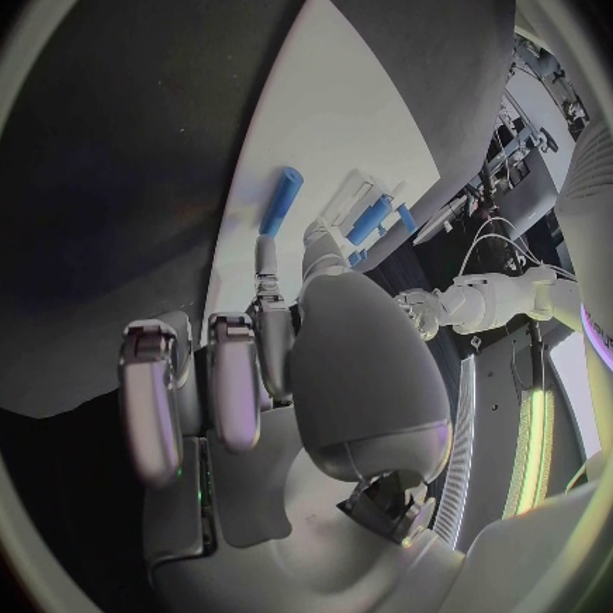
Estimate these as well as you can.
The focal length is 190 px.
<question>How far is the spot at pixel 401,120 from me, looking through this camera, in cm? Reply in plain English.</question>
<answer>Its depth is about 11.7 centimeters.</answer>
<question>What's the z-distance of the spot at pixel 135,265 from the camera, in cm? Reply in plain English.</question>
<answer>9.9 centimeters.</answer>
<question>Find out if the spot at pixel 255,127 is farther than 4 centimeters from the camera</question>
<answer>Yes</answer>
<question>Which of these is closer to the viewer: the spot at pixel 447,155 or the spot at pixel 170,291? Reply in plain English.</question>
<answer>Looks like the spot at pixel 170,291.</answer>
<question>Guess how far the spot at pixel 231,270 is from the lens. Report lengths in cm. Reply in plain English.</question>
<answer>17.6 centimeters, roughly.</answer>
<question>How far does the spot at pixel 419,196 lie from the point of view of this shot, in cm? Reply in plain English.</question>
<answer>It's 30.9 centimeters away.</answer>
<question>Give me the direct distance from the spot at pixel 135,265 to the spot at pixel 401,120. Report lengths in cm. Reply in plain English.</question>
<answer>Best guess: 22.5 centimeters.</answer>
